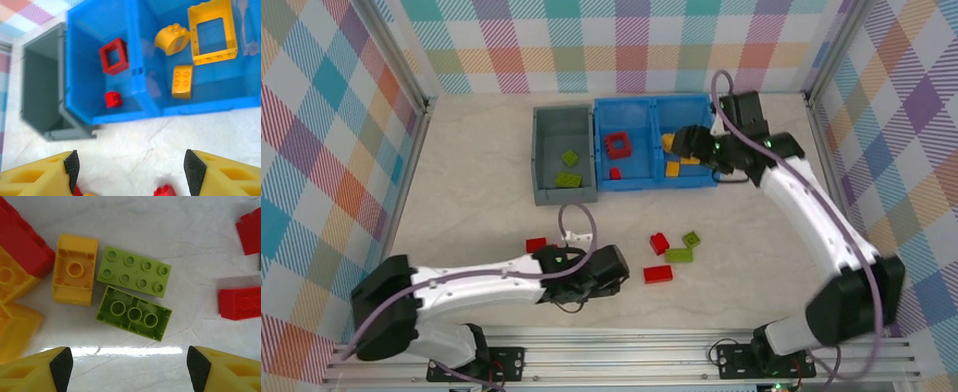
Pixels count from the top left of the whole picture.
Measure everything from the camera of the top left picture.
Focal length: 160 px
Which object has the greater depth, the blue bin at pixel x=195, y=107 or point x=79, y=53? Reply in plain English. Point x=79, y=53 is deeper.
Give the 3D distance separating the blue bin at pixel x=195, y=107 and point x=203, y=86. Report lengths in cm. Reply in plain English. Roughly 6.9 cm.
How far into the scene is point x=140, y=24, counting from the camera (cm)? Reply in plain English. The camera is 24.8 cm from point x=140, y=24.
